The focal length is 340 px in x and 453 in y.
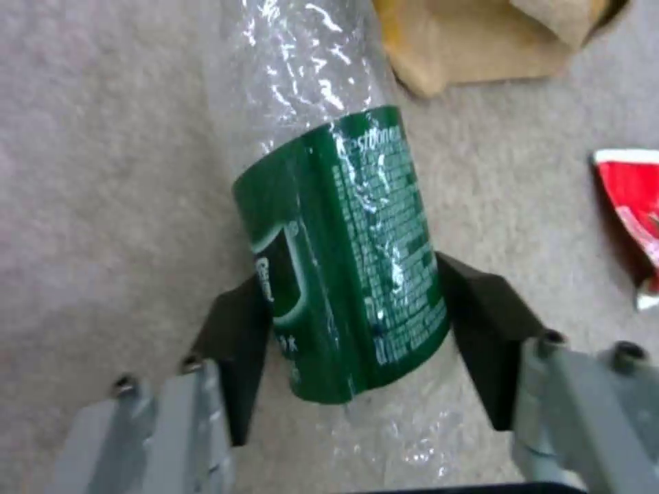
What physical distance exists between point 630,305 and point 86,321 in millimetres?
333

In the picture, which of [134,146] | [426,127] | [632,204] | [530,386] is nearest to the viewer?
[530,386]

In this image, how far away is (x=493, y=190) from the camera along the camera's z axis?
7.38 inches

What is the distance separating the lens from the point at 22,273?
9.4 centimetres

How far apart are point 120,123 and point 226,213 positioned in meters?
0.039

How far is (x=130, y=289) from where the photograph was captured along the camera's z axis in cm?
10.4

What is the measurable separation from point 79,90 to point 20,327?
5.4 cm

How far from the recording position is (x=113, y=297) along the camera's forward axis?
0.102 m

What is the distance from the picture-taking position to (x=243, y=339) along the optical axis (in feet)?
0.297

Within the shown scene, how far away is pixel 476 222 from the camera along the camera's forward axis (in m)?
0.180

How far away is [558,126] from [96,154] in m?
0.256

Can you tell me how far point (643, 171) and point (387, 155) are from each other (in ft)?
0.884

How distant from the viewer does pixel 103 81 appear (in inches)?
4.12

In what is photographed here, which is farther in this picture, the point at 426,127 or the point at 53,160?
the point at 426,127

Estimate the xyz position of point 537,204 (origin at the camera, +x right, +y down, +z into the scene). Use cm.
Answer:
(12.8, -1.8, 20.6)

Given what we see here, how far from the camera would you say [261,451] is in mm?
123

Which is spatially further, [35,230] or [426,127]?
[426,127]

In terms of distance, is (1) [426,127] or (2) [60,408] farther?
(1) [426,127]

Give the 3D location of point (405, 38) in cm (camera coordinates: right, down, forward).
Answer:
(3.6, -7.4, 16.1)

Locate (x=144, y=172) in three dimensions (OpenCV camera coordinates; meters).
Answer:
(-0.059, -0.017, 0.108)

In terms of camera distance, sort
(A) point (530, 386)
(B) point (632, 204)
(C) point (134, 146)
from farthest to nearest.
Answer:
(B) point (632, 204) → (C) point (134, 146) → (A) point (530, 386)

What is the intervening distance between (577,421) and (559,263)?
0.575ft

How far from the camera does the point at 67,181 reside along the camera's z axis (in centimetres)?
9.9
